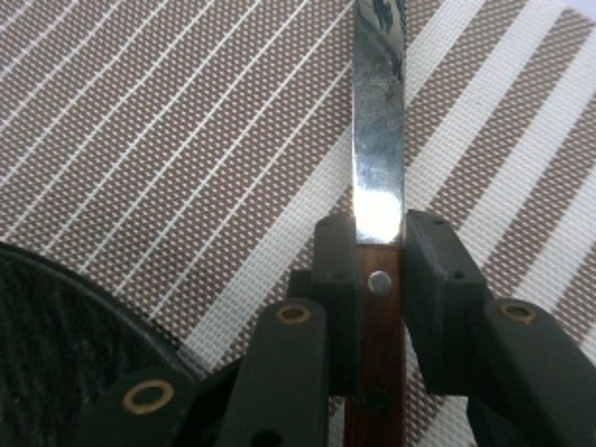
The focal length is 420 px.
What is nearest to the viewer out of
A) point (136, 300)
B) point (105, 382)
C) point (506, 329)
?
point (506, 329)

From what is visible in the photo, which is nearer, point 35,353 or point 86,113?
point 35,353

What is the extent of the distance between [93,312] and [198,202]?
0.042 meters

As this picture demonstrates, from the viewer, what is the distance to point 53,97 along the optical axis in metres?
0.142

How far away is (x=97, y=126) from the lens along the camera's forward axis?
13.8 centimetres

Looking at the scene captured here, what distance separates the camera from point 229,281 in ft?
0.405

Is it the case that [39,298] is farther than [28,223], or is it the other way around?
[28,223]

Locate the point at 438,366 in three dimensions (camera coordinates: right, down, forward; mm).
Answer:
(26, 26, 75)

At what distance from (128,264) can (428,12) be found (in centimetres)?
12.3

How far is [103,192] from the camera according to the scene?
133 millimetres

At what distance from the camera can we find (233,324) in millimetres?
121

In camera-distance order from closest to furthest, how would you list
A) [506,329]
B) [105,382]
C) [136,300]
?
[506,329] < [105,382] < [136,300]

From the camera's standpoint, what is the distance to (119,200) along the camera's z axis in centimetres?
13.2

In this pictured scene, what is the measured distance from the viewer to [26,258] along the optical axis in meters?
0.105

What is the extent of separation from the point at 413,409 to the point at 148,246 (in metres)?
0.088

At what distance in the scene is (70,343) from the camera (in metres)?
0.105

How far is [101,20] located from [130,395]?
0.435 feet

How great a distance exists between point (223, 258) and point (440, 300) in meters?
0.070

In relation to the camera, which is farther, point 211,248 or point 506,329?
point 211,248

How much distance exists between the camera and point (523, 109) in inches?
4.90

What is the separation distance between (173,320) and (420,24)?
0.120m

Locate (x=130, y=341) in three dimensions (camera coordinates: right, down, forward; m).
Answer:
(-0.038, 0.027, 0.100)

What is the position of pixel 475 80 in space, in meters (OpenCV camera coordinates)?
(0.056, -0.045, 0.128)
